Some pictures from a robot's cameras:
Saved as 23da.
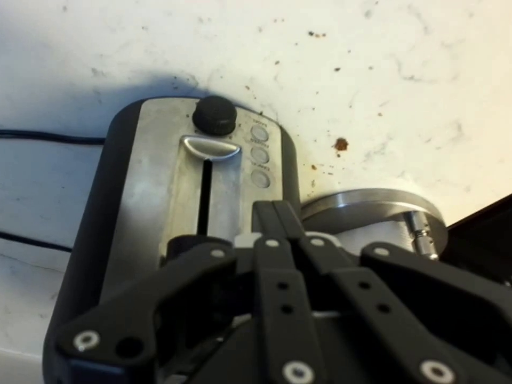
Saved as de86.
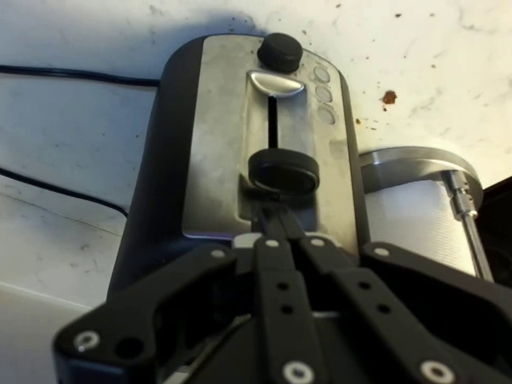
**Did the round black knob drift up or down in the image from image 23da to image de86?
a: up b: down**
a

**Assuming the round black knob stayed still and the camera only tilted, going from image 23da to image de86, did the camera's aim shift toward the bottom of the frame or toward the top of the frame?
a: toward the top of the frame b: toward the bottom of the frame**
b

